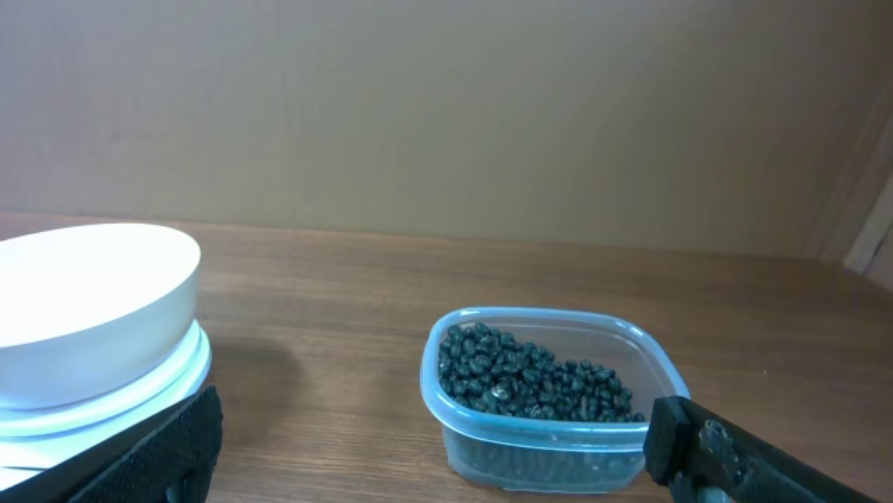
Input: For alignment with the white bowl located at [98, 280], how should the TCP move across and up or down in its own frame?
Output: 284 millimetres to the left, then 104 millimetres down
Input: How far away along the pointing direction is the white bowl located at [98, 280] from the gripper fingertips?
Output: approx. 251 millimetres
